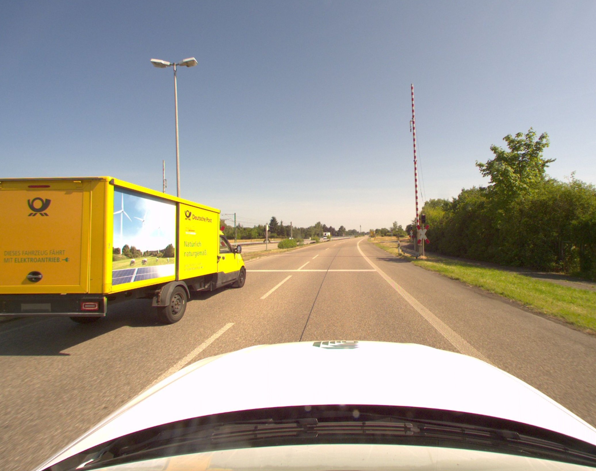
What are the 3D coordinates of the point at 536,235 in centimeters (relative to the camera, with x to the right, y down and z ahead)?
(1304, 2, 1368)

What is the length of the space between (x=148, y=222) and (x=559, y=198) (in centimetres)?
1612

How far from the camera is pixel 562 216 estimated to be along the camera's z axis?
1180 centimetres

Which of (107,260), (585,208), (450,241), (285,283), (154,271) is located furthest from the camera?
(450,241)

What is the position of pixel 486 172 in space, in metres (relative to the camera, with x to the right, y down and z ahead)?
(11.16, -3.70, 15.21)

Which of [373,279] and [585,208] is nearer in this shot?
[373,279]

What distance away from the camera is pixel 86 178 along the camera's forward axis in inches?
140

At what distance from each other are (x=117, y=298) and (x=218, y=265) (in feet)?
10.00

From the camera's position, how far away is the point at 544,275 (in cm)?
1082

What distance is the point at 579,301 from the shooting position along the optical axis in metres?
5.75

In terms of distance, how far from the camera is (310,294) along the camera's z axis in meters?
7.43

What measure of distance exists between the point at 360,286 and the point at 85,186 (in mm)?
6685

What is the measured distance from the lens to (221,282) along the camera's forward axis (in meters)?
7.38

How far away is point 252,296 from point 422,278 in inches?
236

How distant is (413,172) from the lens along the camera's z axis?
1832cm

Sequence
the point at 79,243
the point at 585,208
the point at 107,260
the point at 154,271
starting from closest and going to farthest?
the point at 79,243
the point at 107,260
the point at 154,271
the point at 585,208

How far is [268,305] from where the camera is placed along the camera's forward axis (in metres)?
6.39

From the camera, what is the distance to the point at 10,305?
9.33 feet

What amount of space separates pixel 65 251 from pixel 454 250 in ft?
75.9

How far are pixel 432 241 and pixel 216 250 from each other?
25.1 m

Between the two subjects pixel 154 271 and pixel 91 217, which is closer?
pixel 91 217

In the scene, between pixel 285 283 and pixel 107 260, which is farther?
pixel 285 283

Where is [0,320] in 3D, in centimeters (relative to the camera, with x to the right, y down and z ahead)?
(-267, 76, 290)
